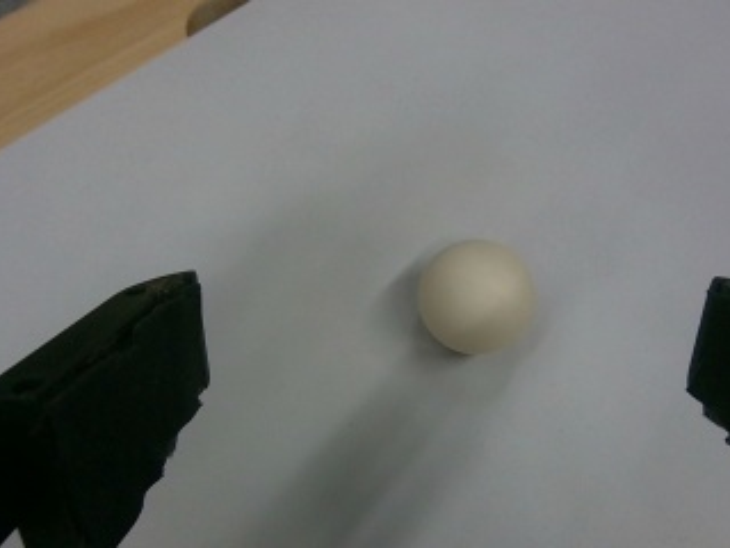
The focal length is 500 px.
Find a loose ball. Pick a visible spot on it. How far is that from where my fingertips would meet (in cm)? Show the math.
Where the fingertips would meet: at (443, 307), depth ≈ 11.4 cm
Loose ball: at (477, 295), depth ≈ 15.9 cm
Ahead = object depth - fingertip depth = 15.9 - 11.4 = 4.5 cm
Right of the fingertips ≈ 1.5 cm
Down from the fingertips ≈ -0.1 cm
Total distance = sqrt(ahead^2 + right^2 + down^2) = sqrt(4.5^2 + 1.5^2 + (-0.1)^2) = 4.7 cm
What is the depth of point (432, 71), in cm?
24.7
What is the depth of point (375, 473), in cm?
16.7
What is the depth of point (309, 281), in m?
0.194
